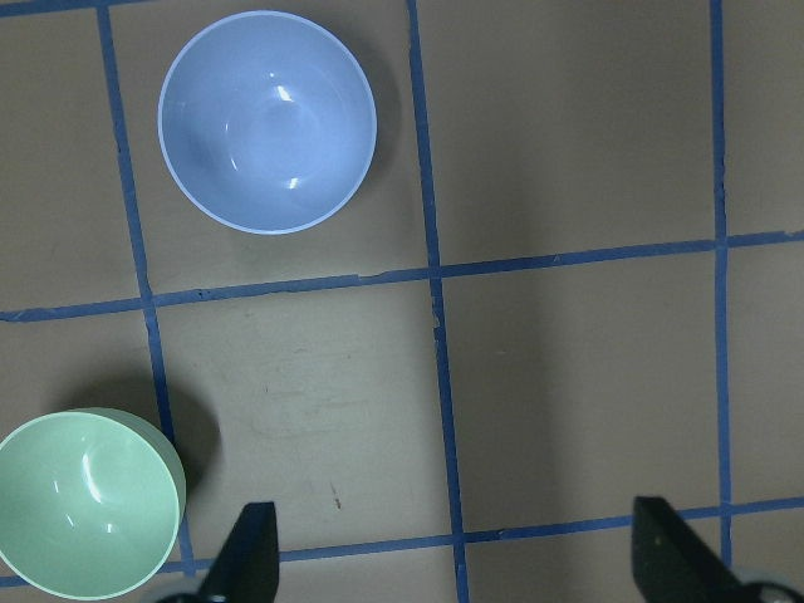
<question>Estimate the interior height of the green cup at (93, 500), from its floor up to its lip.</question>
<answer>56 millimeters</answer>
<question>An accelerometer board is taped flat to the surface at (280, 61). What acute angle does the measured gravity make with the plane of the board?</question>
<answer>34 degrees</answer>
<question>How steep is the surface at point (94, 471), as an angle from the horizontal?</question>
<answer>3 degrees</answer>
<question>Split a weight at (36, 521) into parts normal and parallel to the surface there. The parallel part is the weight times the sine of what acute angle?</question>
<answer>67 degrees</answer>
